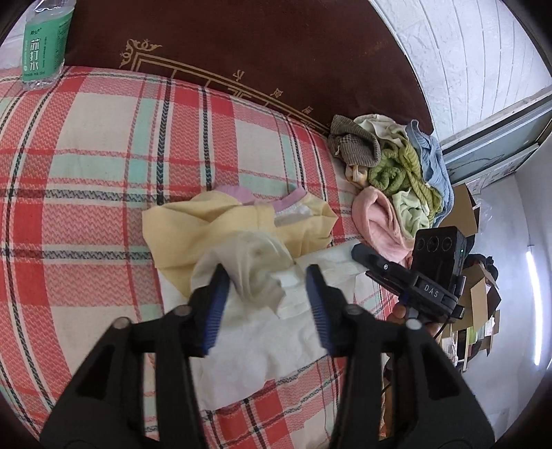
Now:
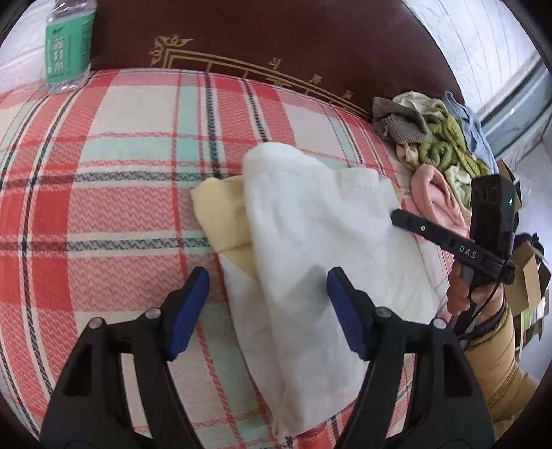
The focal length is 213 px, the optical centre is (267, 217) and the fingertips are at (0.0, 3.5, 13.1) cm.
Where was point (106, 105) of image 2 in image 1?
[73, 116]
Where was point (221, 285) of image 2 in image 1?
[157, 290]
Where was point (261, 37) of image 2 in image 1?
[229, 50]
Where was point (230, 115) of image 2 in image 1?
[181, 133]
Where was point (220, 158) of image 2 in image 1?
[165, 180]
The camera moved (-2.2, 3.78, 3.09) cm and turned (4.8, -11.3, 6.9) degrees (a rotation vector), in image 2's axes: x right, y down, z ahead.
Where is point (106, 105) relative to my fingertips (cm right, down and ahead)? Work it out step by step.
Same point in image 1: (73, 116)
Lens distortion: too large to triangulate
Depth ≈ 13.1 cm
Right of the camera ≈ -14.6 cm
Down from the camera ≈ -10.1 cm
Offset = (right, down, depth) − fingertips = (-14.6, -10.1, 13.1) − (0.0, 3.5, 13.1) = (-14.6, -13.6, 0.0) cm
Between the fingers? no
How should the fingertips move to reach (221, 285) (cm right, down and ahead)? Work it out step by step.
Same point in image 1: (157, 290)
Lens distortion: too large to triangulate
Depth ≈ 12.3 cm
Right of the camera ≈ -2.8 cm
Down from the camera ≈ 4.1 cm
Offset = (right, down, depth) − fingertips = (-2.8, 4.1, 12.3) − (0.0, 3.5, 13.1) = (-2.8, 0.6, -0.8) cm
Between the fingers? maybe
